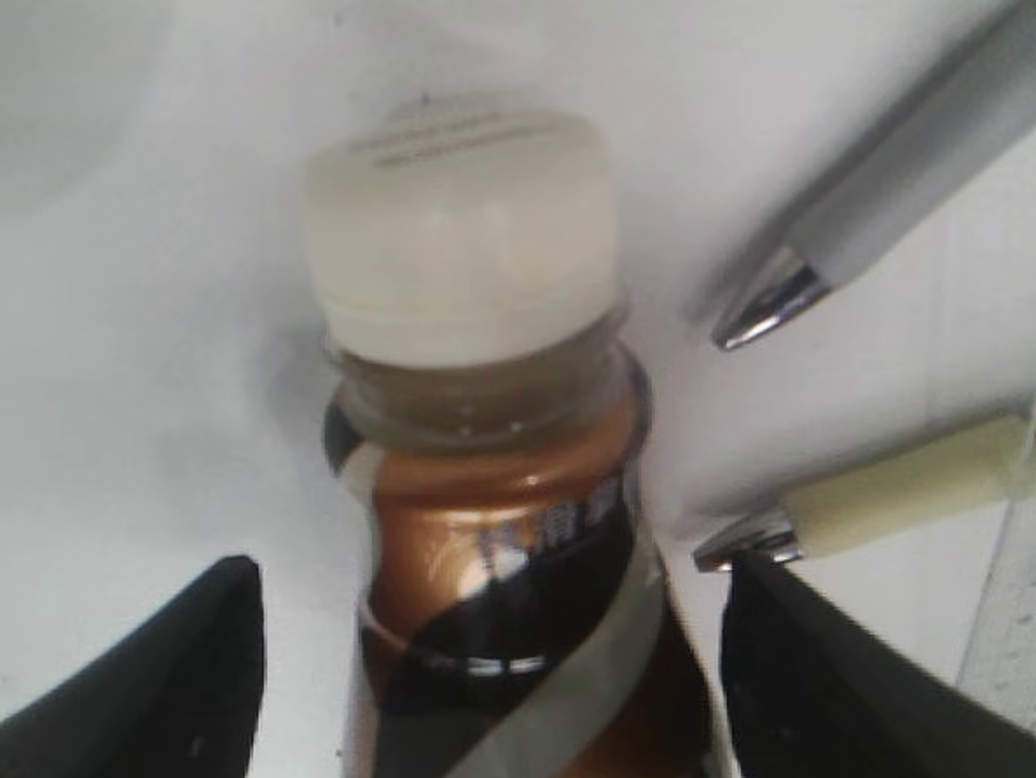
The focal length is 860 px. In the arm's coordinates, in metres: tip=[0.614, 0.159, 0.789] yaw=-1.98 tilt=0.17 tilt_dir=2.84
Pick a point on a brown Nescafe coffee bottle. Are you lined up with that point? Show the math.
Brown Nescafe coffee bottle: at (533, 707)
Where the gripper would land: (495, 618)
Gap right in the image ≈ 0.003 m
Gap up in the image ≈ 0.011 m (measured parallel to the ground, though from here the point appears below the landing spot)
Image right, in the arm's axes = (cos(yaw), sin(yaw)) = (cos(-1.98), sin(-1.98)) = (-0.398, -0.917)
Image up, in the arm's axes = (-sin(yaw), cos(yaw)) = (0.917, -0.398)
Move = gap right × image right + gap up × image up = 0.003 × (-0.398, -0.917) + 0.011 × (0.917, -0.398) = (0.009, -0.007) m
Target = tip + move = (0.614, 0.159) + (0.009, -0.007) = (0.623, 0.152) m
Length of the move = √(0.009² + (-0.007)²) = 0.011 m
Lined up (within 0.02 m)? 0.011 < 0.02, so yes
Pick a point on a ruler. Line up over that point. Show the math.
Ruler: at (998, 663)
Where the gripper would land: (495, 618)
Gap right in the image ≈ 0.093 m
Gap up in the image ≈ -0.034 m
Image right, in the arm's axes = (cos(yaw), sin(yaw)) = (cos(-1.98), sin(-1.98)) = (-0.398, -0.917)
Image up, in the arm's axes = (-sin(yaw), cos(yaw)) = (0.917, -0.398)
Move = gap right × image right + gap up × image up = 0.093 × (-0.398, -0.917) + (-0.034) × (0.917, -0.398) = (-0.068, -0.072) m
Target = tip + move = (0.614, 0.159) + (-0.068, -0.072) = (0.546, 0.087) m
Length of the move = √((-0.068)² + (-0.072)²) = 0.099 m
Lined up already (within 0.02 m)? 0.099 ≥ 0.02, so no
